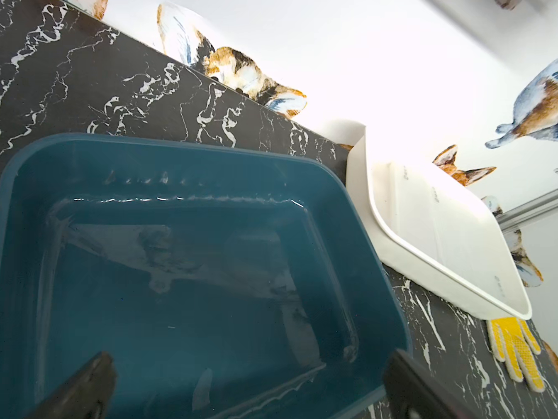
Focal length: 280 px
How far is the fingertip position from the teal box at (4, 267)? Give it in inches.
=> 6.8in
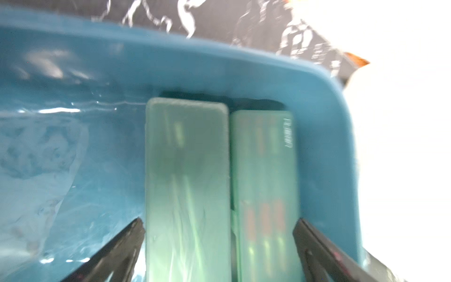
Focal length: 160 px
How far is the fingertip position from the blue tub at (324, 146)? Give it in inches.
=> 4.2in
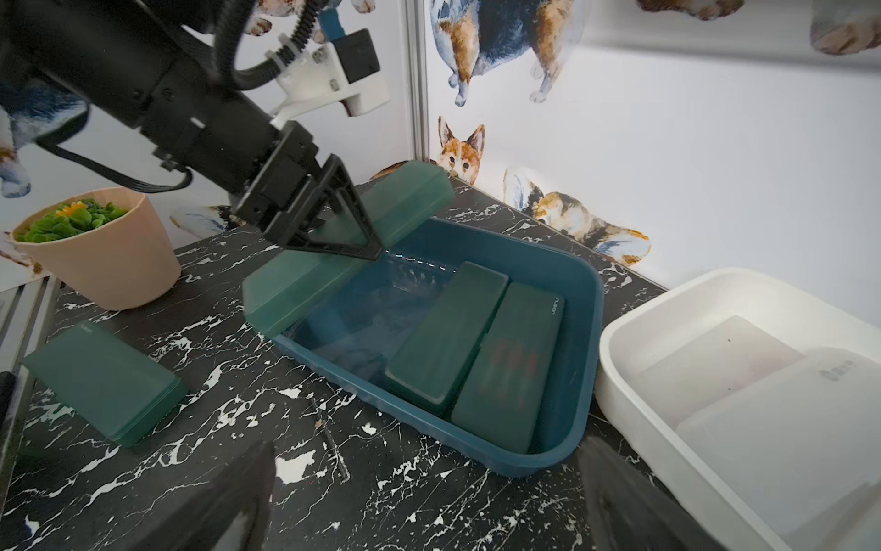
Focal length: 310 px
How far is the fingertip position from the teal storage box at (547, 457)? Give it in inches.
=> 5.9in
